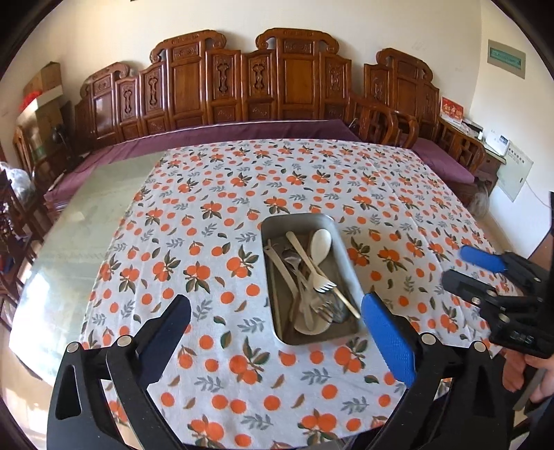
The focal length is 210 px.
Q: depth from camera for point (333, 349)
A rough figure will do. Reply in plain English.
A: The range from the camera to point (333, 349) is 254 mm.
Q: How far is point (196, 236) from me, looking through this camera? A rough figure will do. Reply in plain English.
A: The camera is separated from point (196, 236) by 389 mm.
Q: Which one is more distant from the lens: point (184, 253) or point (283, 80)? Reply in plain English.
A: Ranking point (184, 253) and point (283, 80) by depth, the farther comes out as point (283, 80).
